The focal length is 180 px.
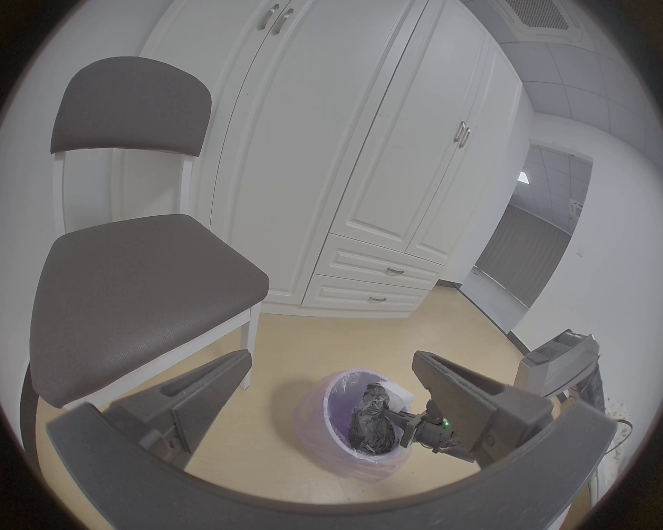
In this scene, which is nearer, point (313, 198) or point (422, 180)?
point (313, 198)

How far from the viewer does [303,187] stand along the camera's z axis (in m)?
0.53

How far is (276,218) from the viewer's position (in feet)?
1.84

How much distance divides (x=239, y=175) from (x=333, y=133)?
0.997 feet

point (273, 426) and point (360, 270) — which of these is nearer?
point (273, 426)

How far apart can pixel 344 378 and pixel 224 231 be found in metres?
0.56

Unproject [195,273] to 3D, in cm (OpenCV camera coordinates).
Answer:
(-20.9, 1.2, 23.7)

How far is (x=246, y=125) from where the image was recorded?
0.38 metres

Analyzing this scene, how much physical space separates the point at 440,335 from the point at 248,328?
1297 mm

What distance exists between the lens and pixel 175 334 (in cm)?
15.4

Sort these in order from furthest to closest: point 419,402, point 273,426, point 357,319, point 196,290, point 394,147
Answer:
point 357,319, point 419,402, point 394,147, point 273,426, point 196,290

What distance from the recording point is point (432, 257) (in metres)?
0.89

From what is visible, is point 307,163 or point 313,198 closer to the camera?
point 307,163

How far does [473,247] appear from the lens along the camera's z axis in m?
1.92

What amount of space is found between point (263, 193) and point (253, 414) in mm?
670

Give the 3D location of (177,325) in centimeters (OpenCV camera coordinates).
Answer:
(-17.6, 6.8, 16.0)

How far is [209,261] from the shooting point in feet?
0.90

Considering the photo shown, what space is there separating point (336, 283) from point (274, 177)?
492mm

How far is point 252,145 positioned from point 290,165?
0.12 metres

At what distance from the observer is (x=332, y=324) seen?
88.2 cm

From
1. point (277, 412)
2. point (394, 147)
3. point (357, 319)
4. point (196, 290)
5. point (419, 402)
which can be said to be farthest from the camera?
point (357, 319)

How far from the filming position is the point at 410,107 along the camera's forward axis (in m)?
0.46

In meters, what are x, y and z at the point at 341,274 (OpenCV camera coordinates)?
(0.048, 0.038, 0.765)
